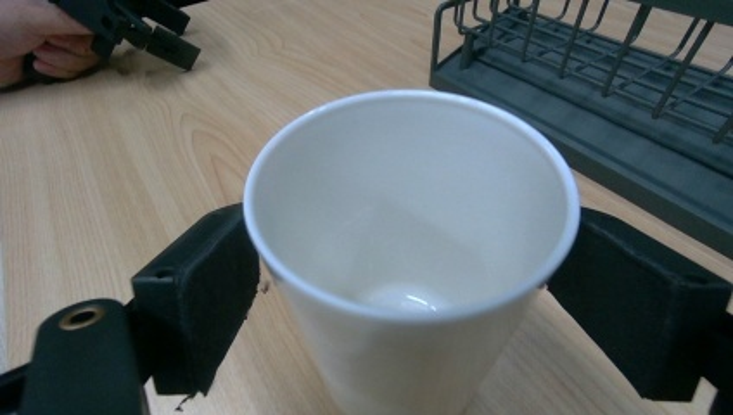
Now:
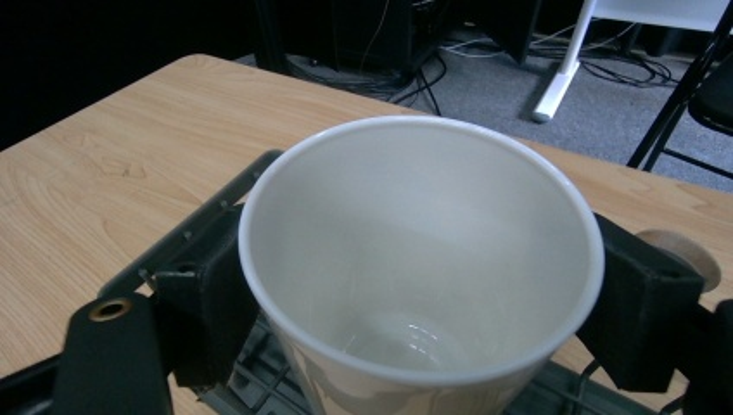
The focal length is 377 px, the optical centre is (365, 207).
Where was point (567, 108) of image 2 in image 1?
out of view
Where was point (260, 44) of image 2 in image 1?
out of view
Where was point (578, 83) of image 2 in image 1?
out of view
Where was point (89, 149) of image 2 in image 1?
out of view
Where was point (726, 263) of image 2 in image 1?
out of view
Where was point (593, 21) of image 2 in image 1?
out of view
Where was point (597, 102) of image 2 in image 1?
out of view
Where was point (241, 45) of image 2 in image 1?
out of view
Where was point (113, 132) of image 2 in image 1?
out of view
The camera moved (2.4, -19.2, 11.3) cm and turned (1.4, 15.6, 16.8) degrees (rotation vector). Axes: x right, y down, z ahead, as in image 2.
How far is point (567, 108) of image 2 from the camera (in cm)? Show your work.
Match in image 1: out of view, so can't triangulate
Estimated depth ≈ 141.9 cm
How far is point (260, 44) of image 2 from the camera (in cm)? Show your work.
Match in image 1: out of view, so can't triangulate
Estimated depth ≈ 134.2 cm
